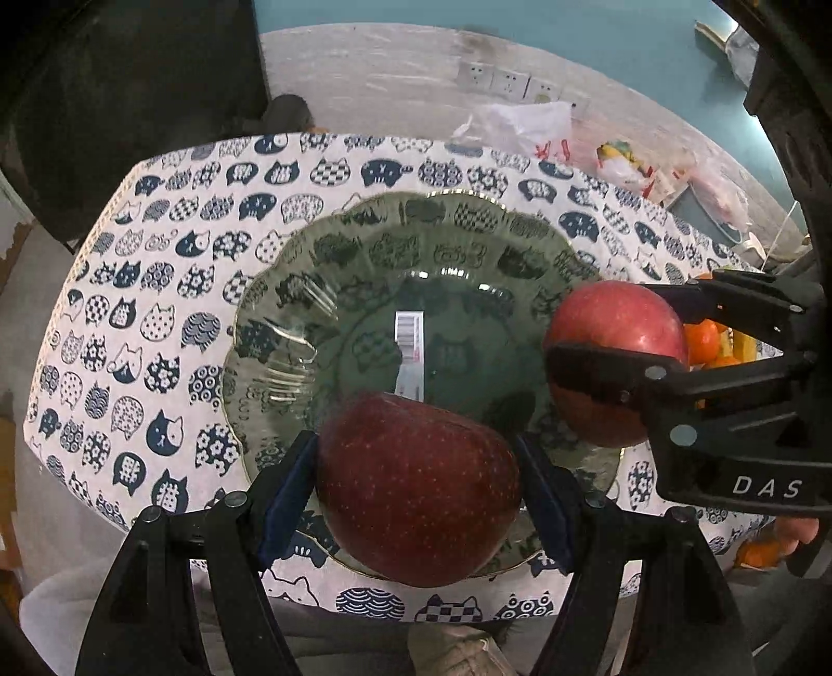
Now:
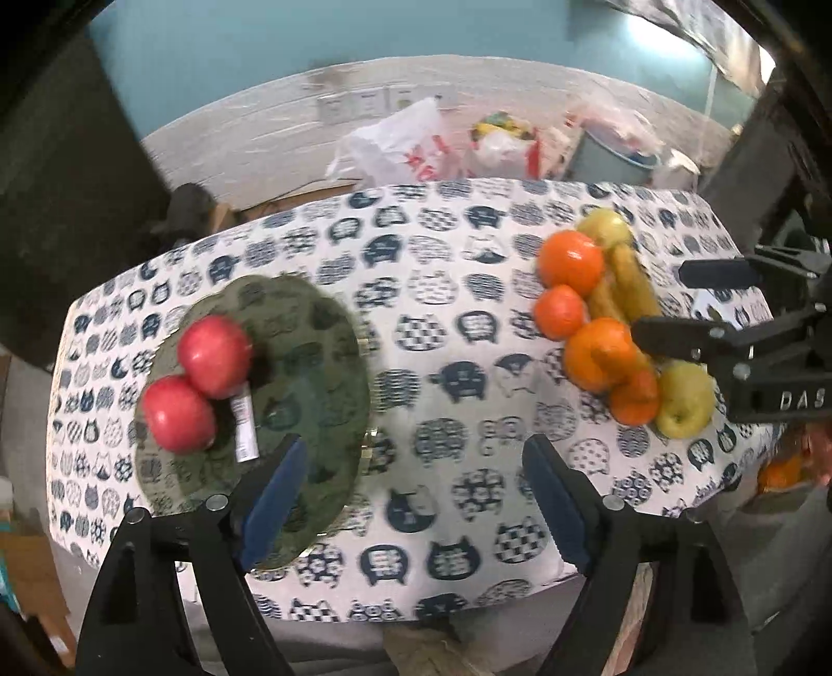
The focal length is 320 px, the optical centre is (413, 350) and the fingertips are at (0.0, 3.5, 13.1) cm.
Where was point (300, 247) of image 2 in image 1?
[490, 187]
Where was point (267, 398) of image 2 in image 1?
[433, 333]
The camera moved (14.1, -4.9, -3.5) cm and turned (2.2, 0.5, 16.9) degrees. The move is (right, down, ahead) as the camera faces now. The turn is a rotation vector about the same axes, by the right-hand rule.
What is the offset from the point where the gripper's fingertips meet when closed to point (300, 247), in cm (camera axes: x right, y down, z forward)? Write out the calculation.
In image 1: (490, 187)
Lens distortion: too large to triangulate
Estimated depth: about 31.0 cm
Right of the camera: about -12.0 cm
Down from the camera: about -10.9 cm
From the fingertips = (right, down, depth) - fingertips = (-12.0, -10.9, 31.0) - (0.0, 3.5, 13.1) = (-12.0, -14.4, 17.9) cm
Between the fingers? no
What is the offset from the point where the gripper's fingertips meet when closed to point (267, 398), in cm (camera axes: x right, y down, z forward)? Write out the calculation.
In image 1: (433, 333)
Lens distortion: too large to triangulate
Estimated depth: about 26.3 cm
Right of the camera: about -13.1 cm
Down from the camera: about 4.2 cm
From the fingertips = (right, down, depth) - fingertips = (-13.1, 4.2, 26.3) - (0.0, 3.5, 13.1) = (-13.1, 0.7, 13.2) cm
Between the fingers? no
